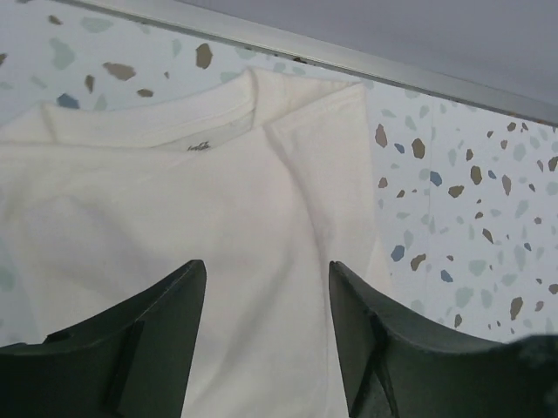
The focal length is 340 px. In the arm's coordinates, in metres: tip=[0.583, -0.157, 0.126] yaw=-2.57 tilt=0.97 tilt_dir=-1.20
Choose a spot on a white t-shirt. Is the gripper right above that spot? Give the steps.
White t-shirt: pixel (242, 176)
Where the gripper would land: (229, 259)
Gap right in the image ≈ 0.008 m
Gap up in the image ≈ 0.063 m
Image right, in the arm's axes = (cos(yaw), sin(yaw)) = (cos(-2.57), sin(-2.57)) = (-0.841, -0.541)
Image up, in the arm's axes = (-sin(yaw), cos(yaw)) = (0.541, -0.841)
Move = gap right · image right + gap up · image up = 0.008 · (-0.841, -0.541) + 0.063 · (0.541, -0.841) = (0.027, -0.057) m
New position = tip + move = (0.583, -0.157) + (0.027, -0.057) = (0.610, -0.214) m
Length of the move = √(0.027² + (-0.057)²) = 0.063 m
Lined up (within 0.02 m)? 0.063 ≥ 0.02, so no
